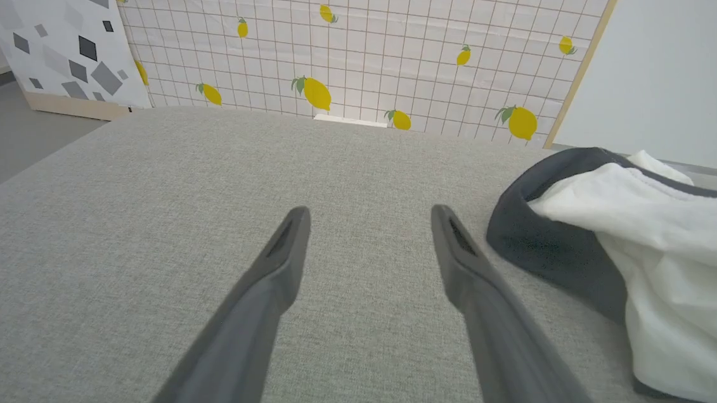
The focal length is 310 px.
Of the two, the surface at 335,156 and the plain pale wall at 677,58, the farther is the plain pale wall at 677,58.
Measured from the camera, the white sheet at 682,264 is 14.5 cm away.
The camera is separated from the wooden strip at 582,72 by 74.5 cm.
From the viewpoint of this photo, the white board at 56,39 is 89.6 cm away.
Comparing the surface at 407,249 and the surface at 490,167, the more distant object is the surface at 490,167.
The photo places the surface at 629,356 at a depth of 17.4 cm.
